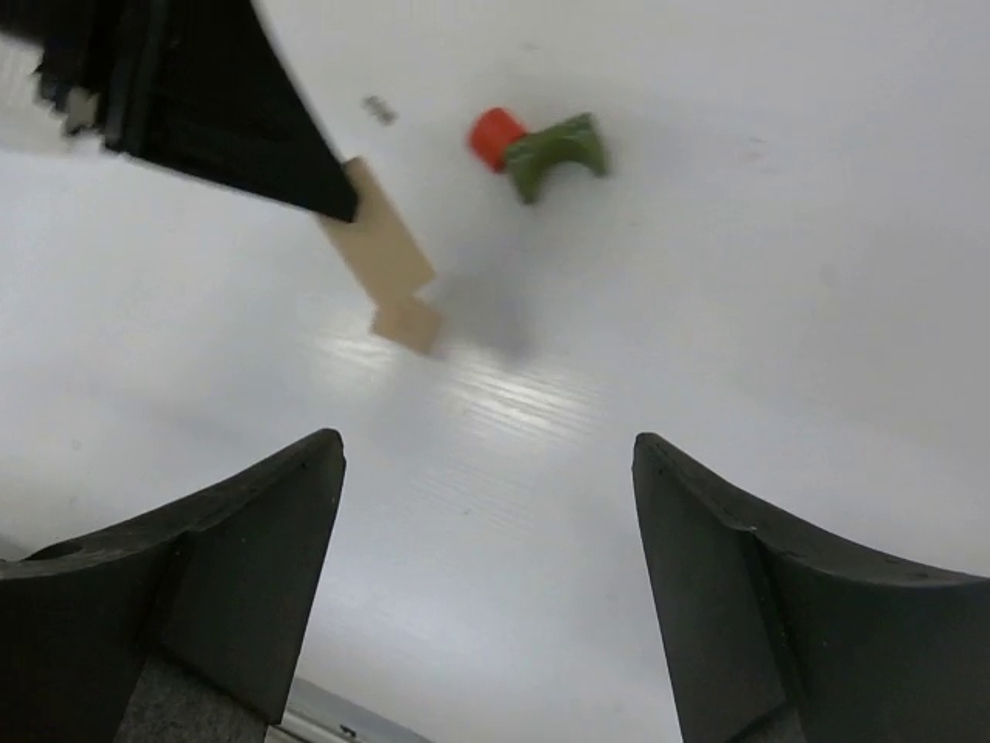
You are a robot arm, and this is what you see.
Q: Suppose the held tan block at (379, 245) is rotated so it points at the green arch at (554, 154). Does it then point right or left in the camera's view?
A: right
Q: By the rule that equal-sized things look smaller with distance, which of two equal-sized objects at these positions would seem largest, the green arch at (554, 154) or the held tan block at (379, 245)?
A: the held tan block
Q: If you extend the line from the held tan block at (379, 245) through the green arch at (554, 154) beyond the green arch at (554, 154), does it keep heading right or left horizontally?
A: right
